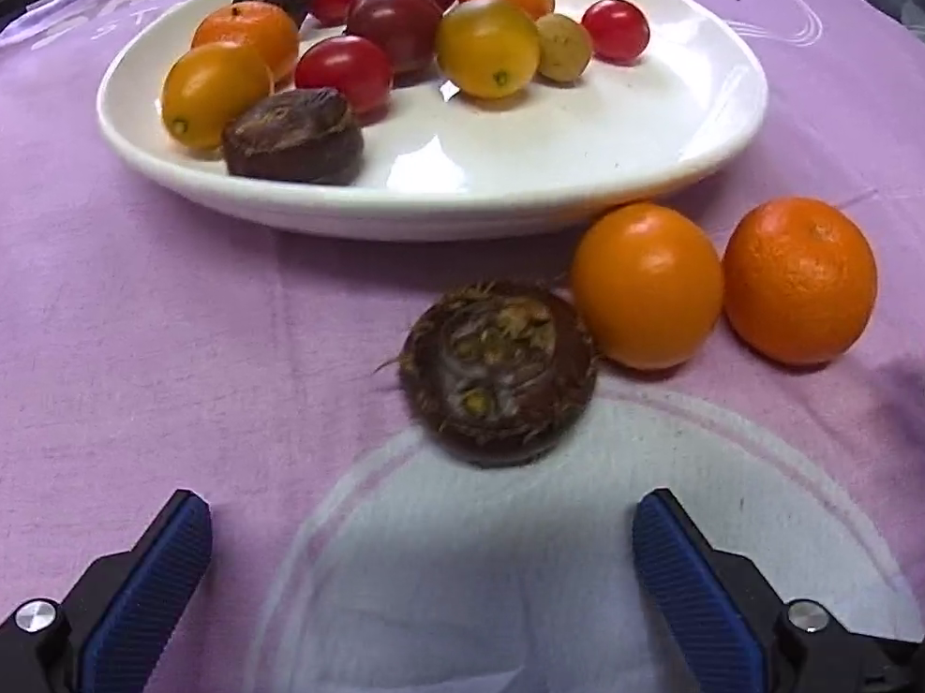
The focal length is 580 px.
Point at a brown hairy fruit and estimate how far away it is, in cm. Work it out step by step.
Position in the image: (499, 372)
Edges: (432, 435), (567, 301)
Span in pixels = √((567 − 432)² + (435 − 301)²) = 190 px
True span ≈ 4.1 cm
Depth = focal length × true span ÷ span in pixels = 580 × 4.1 ÷ 190 = 12.5 cm
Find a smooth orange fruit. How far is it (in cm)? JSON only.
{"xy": [645, 285], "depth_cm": 11.6}
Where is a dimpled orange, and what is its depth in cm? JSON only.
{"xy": [798, 279], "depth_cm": 11.7}
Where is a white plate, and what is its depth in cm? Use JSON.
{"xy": [664, 139], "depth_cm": 18.3}
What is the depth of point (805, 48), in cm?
25.1
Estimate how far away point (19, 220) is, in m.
0.18
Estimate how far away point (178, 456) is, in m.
0.13
